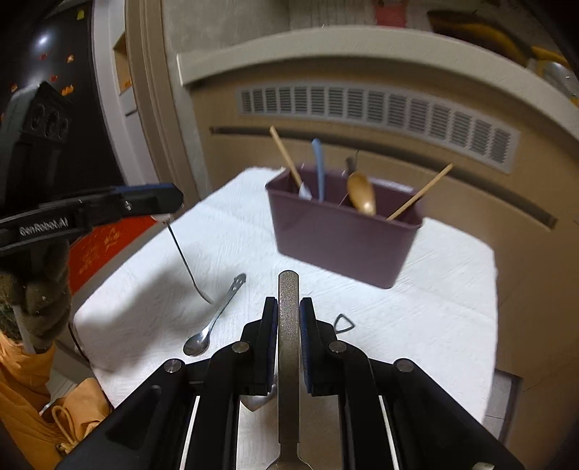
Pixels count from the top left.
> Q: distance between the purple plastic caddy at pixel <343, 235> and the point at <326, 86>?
They're about 29.1 cm apart.
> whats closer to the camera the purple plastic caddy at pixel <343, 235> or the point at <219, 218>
The purple plastic caddy at pixel <343, 235> is closer.
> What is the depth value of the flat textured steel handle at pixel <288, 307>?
Estimated at 11.0 cm.
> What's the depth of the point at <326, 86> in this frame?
That's 32.8 cm.
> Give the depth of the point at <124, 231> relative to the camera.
The camera is 133.3 cm from the point at <124, 231>.
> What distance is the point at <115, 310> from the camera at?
I'd say 26.4 cm.
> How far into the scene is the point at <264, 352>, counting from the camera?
Depth: 7.8 cm.
